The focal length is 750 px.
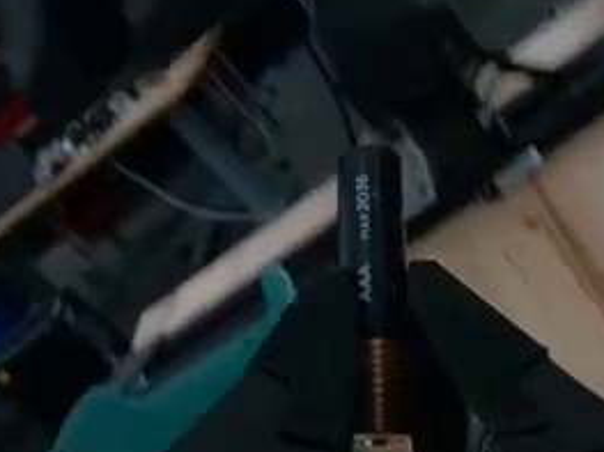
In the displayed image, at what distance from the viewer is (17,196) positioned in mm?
2713

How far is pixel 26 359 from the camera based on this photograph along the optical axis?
90.08 inches

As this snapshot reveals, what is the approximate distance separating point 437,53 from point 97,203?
326.9 centimetres

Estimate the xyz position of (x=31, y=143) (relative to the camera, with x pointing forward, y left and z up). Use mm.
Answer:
(2758, 1022, 312)

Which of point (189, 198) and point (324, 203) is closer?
point (324, 203)

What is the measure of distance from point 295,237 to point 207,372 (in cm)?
19.4

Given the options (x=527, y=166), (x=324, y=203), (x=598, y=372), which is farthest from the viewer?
(x=324, y=203)

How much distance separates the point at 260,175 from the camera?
116.04 inches

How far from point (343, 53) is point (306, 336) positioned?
41.2 cm

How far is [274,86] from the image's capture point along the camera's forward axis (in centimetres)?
375.1

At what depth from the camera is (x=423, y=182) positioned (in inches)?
21.55

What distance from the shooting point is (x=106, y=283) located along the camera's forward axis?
364.9 cm

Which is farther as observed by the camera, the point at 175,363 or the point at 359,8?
the point at 175,363

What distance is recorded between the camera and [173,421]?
53.7 cm

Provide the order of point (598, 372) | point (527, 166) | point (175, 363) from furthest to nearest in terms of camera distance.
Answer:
point (175, 363) → point (527, 166) → point (598, 372)

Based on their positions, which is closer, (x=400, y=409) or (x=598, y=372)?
(x=400, y=409)

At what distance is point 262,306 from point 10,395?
6.649 feet

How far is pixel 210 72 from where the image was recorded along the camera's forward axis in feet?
10.100

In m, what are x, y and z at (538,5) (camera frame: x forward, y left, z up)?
(2.599, -0.837, 0.782)

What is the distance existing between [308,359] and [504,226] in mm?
430

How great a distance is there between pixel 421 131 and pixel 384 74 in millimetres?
57

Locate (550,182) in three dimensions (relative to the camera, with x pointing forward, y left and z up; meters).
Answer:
(0.485, -0.161, 0.029)

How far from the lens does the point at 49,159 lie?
2625 millimetres
